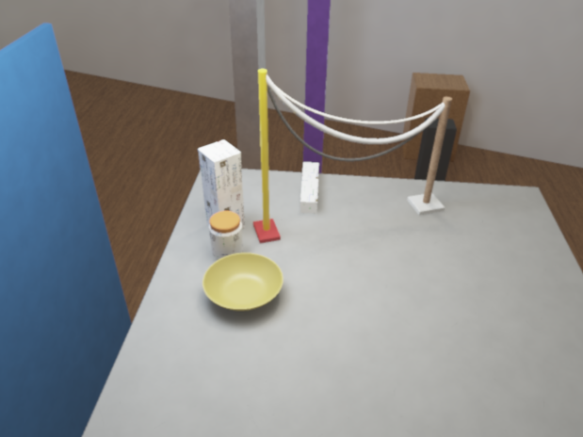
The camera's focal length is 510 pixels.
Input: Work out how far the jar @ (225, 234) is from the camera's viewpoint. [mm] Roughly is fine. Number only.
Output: 1159
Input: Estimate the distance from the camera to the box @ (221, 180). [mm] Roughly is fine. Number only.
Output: 1180
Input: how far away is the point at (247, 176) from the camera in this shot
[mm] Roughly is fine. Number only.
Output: 1499
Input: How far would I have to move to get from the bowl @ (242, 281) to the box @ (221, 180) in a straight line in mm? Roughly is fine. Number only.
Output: 235
